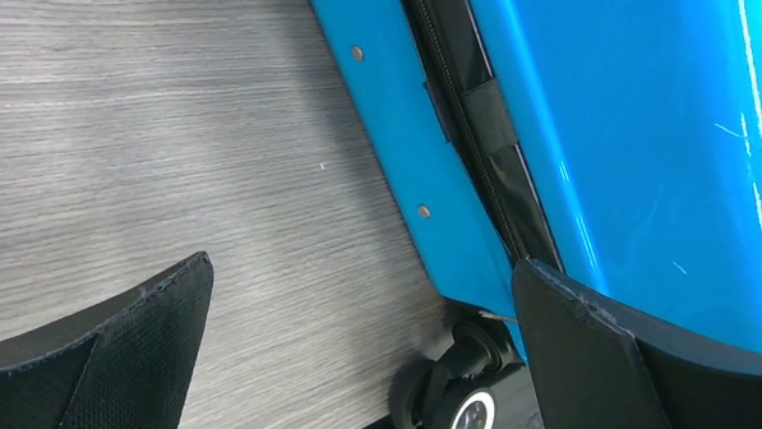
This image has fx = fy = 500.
Input: Please determine the vector pointing from the gripper's fingertips to the black caster wheel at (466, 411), with components in meters along the camera axes (x forward, y left, z up).
Output: (0.164, -0.059, -0.114)
